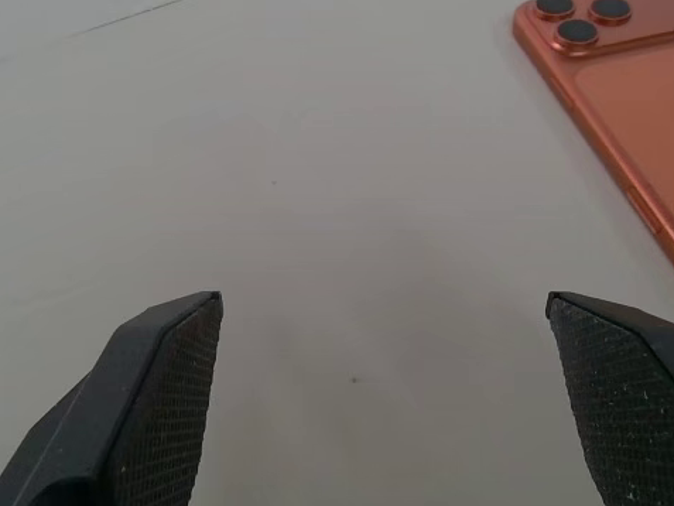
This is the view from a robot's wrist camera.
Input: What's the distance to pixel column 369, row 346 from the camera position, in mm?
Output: about 129mm
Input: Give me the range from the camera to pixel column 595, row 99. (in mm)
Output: about 172mm
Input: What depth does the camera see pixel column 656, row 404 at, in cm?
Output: about 7cm
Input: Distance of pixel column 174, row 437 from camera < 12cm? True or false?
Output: true
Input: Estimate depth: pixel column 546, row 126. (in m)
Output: about 0.18m
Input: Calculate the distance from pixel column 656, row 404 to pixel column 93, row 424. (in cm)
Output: about 7cm
